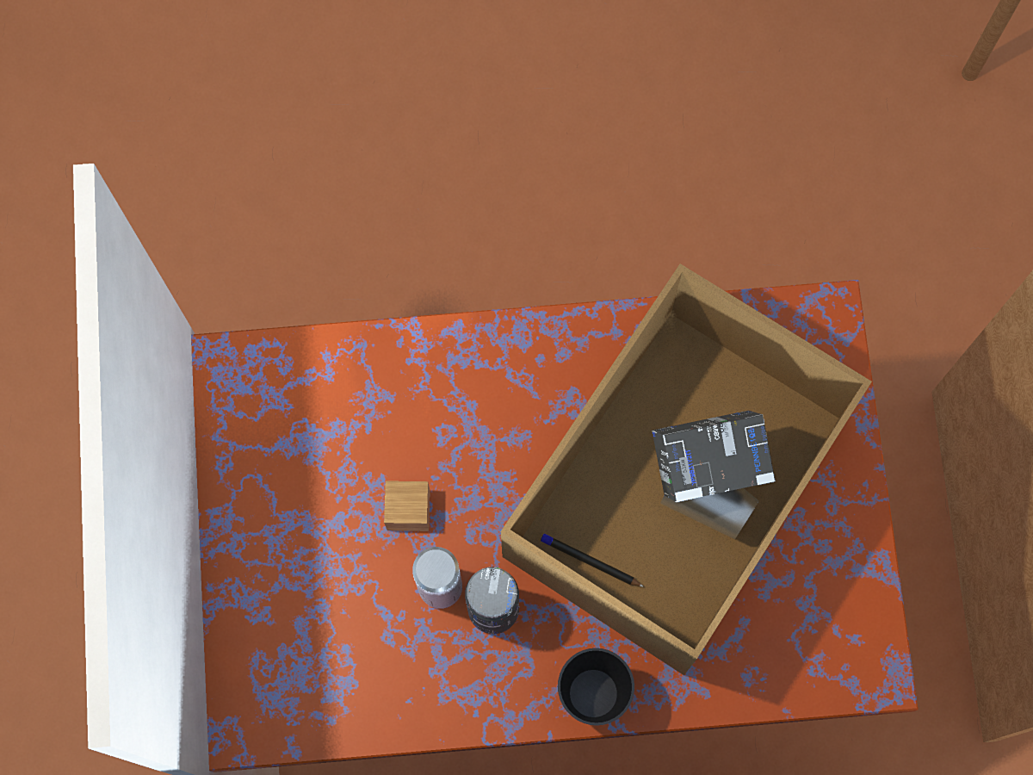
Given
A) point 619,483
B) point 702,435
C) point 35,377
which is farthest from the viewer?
point 35,377

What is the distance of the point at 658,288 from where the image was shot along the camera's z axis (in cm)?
306.1

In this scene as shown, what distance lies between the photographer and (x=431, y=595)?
2150 millimetres

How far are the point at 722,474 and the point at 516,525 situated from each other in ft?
0.799

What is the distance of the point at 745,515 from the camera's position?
221.0 cm

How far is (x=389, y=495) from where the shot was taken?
2.237 metres

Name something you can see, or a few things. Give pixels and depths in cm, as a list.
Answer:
- jar (492, 600): 211.5 cm
- pen (590, 560): 225.4 cm

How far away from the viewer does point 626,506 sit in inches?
89.80

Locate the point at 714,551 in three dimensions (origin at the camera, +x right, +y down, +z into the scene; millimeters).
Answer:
(240, 199, 2267)

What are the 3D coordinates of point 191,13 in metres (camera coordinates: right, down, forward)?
(-0.554, -0.638, 3.190)

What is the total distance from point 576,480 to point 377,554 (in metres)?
0.258

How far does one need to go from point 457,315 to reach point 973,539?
0.961m

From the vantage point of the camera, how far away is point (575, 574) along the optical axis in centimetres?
209.1

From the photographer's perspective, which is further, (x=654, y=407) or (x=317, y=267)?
(x=317, y=267)

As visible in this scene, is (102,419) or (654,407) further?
(654,407)

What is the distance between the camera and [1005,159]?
3117 mm

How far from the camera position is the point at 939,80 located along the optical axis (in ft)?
10.348

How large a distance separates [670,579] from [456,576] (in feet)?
0.934
